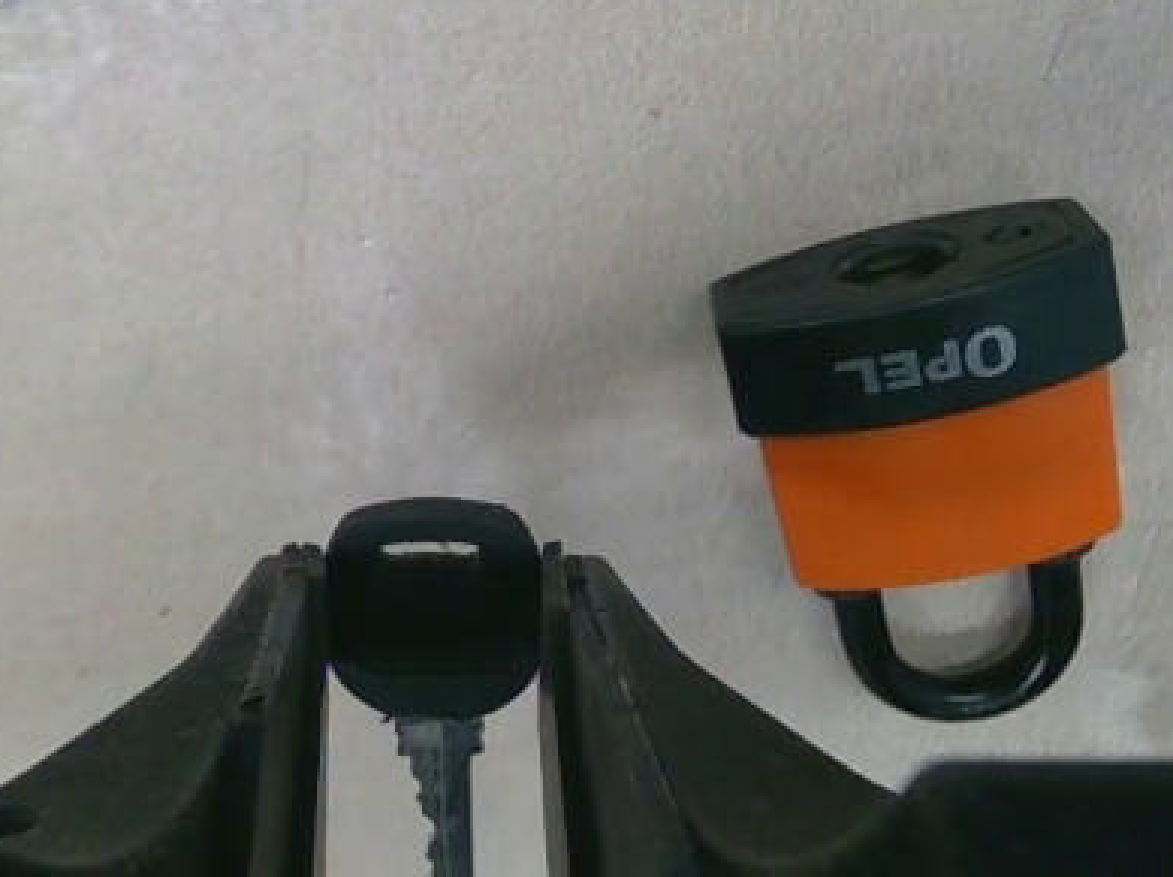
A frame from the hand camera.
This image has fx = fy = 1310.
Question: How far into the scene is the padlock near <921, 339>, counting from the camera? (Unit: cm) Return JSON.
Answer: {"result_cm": 14.9}

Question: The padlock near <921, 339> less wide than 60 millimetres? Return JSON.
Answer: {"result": true}

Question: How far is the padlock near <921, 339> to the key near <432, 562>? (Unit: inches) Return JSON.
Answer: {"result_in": 2.4}

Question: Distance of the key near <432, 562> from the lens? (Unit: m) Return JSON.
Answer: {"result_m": 0.146}

